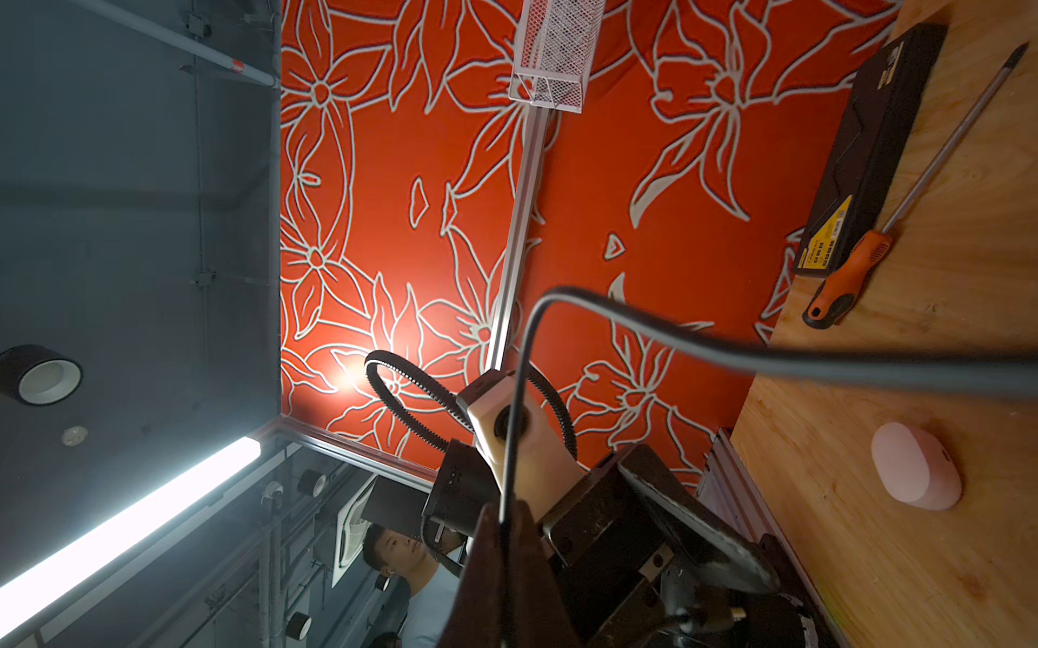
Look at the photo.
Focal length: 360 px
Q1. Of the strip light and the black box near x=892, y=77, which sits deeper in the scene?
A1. the strip light

